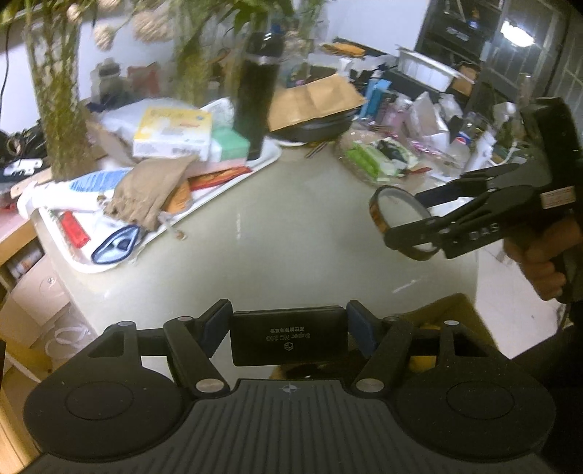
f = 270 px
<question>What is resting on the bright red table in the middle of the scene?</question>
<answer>The table is not bright red but a pale, greyish colour, and it holds a white tray of assorted items, among other things.</answer>
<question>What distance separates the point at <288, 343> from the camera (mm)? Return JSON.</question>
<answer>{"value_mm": 143}</answer>
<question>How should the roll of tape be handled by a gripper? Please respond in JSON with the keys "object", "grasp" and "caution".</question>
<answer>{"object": "roll of tape", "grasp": "Pinch the ring across its rim with a gentle, even grip.", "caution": "Avoid squeezing hard enough to deform the ring, and keep clear of the other gripper that is close to it."}</answer>
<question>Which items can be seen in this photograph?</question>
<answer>The view includes black grippers, a roll of tape, a tall black bottle, glass vases with plant stems, a white tray of assorted packages, a crumpled brown bag and a white tub on a pale table and in the background.</answer>
